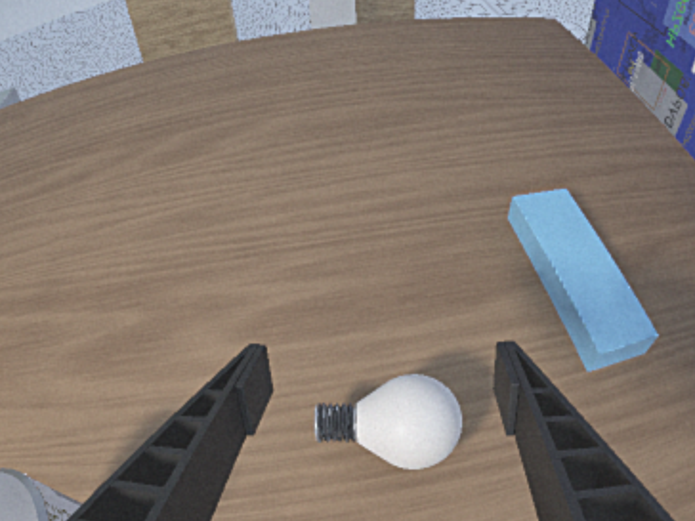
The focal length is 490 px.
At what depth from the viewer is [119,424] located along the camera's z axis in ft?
1.092

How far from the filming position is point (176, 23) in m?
1.695

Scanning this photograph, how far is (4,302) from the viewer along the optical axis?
424mm

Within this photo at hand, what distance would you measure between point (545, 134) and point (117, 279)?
0.476 m

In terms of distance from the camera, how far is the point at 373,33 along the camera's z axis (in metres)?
0.712

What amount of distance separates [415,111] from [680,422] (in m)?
0.433

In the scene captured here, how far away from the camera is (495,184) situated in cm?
46.3

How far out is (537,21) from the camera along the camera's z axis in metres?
0.735

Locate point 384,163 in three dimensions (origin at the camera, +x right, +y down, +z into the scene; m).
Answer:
(0.037, -0.100, 0.495)

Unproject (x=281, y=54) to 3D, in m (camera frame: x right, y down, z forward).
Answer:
(-0.105, -0.307, 0.685)

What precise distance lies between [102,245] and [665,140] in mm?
656

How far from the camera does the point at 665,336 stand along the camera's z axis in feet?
1.097

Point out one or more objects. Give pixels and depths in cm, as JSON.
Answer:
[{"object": "bulb", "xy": [398, 422], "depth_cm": 26.2}, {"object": "block", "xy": [581, 279], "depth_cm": 34.5}]

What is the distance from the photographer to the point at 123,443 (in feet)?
1.058
